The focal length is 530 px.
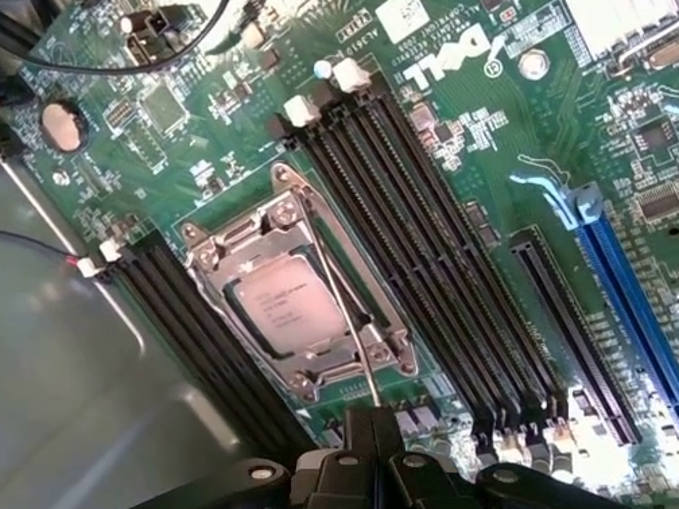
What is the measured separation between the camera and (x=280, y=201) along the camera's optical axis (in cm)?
20.4

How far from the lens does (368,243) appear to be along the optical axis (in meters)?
0.200

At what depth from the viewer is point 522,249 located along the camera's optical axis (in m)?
0.173

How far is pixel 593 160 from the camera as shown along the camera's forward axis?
0.164 meters

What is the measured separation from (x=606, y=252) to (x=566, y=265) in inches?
0.74

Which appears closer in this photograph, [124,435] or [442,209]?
[442,209]

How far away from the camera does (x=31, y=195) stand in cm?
25.1

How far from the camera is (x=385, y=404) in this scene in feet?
0.782

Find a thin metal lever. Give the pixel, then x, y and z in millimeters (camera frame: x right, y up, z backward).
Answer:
(349, 318), at (4, -25, -210)

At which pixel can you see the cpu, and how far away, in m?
[290, 307], 0.221 m

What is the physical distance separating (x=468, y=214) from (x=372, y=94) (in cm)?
5.3

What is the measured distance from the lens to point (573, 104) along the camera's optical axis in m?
0.159

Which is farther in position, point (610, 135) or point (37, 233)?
point (37, 233)

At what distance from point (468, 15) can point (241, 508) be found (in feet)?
0.473

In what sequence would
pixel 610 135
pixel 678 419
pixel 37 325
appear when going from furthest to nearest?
pixel 37 325, pixel 678 419, pixel 610 135

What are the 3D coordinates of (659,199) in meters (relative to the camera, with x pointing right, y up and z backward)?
(0.097, 0.017, -0.162)

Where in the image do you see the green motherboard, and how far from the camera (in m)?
(492,123), 0.170 m

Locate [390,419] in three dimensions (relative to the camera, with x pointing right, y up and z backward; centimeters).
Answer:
(1.4, -4.4, -14.0)

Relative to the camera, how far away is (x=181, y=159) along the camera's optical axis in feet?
0.715

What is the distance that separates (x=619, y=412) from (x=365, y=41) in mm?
155
